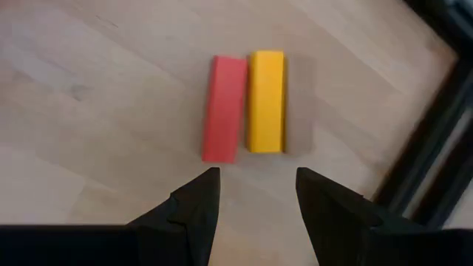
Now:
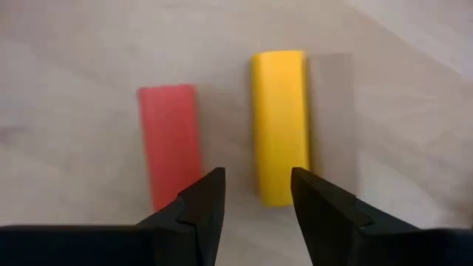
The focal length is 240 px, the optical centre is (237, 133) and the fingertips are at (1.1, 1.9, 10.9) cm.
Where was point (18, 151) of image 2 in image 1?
[79, 102]
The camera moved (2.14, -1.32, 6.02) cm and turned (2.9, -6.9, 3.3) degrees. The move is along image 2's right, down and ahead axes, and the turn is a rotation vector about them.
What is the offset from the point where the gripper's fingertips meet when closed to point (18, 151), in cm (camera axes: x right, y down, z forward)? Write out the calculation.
Match in image 1: (79, 102)
Lens distortion: small
With the camera's turn undone = (79, 102) rotated by (-2.9, 6.9, -3.3) degrees = (117, 124)
Disparity in x = 117 - 18 = 99 px
Pixels from centre = 117 - 237 = -120 px
Depth = (focal length * move right - pixels from centre * move ahead) / disparity = (240 * 2.14 - (-120) * 6.02) / 99 = (513.6 - (-722.4)) / 99 = 1236 / 99 = 12.5 cm
Right of the camera ~ -11.6 cm
Down from the camera ~ 0.9 cm
From the fingertips = (right, down, depth) - fingertips = (-11.6, 0.9, 12.5) - (1.1, 1.9, 10.9) = (-12.7, -1.0, 1.6) cm
Between the fingers? no
